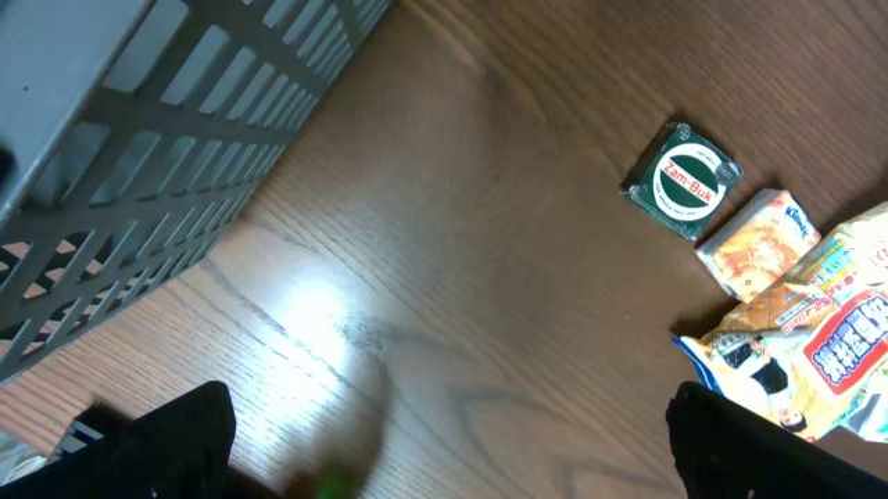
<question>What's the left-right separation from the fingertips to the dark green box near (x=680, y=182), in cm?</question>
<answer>Close to 17.0 cm right.</answer>
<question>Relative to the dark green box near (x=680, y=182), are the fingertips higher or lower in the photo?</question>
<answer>In the photo, the fingertips appear lower than the dark green box near (x=680, y=182).</answer>
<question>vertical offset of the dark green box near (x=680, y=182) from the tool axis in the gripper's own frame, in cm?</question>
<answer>The gripper should go 2.7 cm down.</answer>
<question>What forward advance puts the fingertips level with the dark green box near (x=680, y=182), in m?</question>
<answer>0.246 m from the fingertips.</answer>
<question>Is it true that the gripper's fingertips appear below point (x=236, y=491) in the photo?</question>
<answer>No.</answer>
